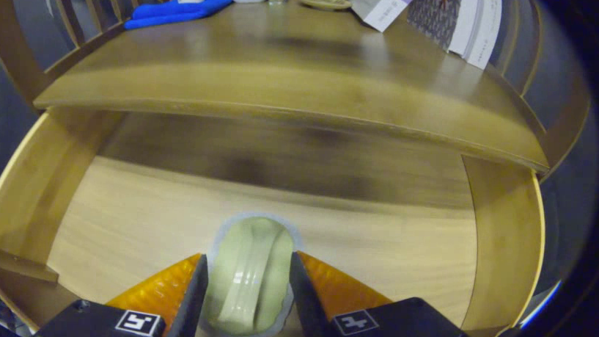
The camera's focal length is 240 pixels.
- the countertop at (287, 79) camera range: 14 cm
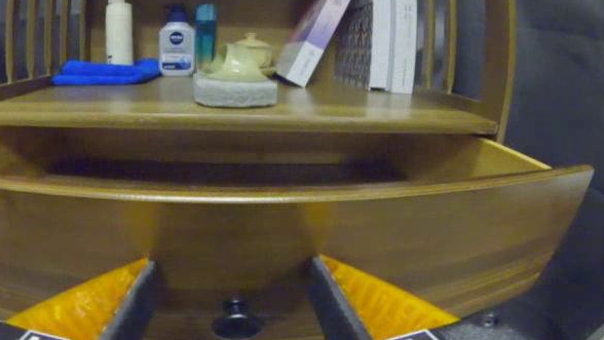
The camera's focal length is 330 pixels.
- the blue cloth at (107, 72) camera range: 38 cm
